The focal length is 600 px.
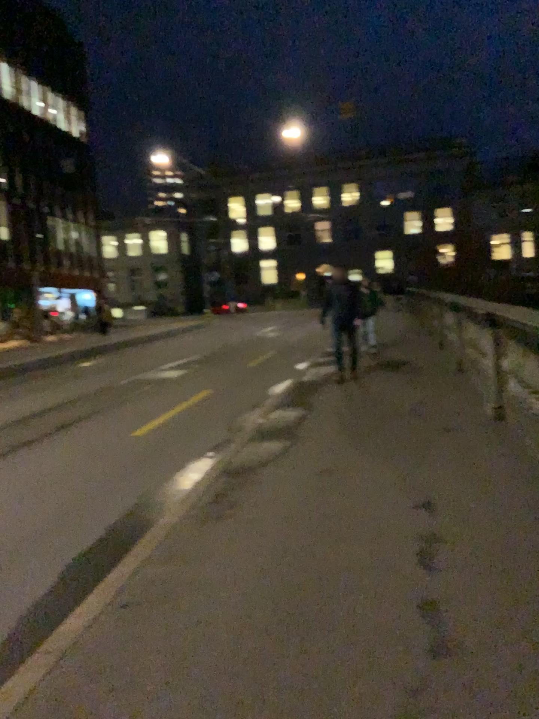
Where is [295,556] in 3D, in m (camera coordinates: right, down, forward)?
(0.15, 1.16, 3.41)

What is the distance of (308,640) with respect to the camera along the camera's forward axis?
102 inches

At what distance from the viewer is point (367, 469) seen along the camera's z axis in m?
4.89

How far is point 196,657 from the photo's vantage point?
256 centimetres

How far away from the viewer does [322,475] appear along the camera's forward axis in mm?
4902

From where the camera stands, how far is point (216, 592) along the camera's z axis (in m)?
3.09

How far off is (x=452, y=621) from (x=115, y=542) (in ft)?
7.79

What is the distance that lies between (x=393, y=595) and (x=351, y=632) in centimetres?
35

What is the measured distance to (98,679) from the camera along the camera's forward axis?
2482 millimetres

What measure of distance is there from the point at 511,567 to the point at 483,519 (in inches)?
24.1

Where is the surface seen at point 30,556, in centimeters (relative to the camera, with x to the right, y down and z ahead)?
(-158, 136, 402)

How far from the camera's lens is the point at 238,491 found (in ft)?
15.5

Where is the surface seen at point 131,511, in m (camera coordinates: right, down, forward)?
(-1.06, 1.24, 4.70)

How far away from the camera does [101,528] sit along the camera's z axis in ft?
14.5

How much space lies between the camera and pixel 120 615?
2988 mm
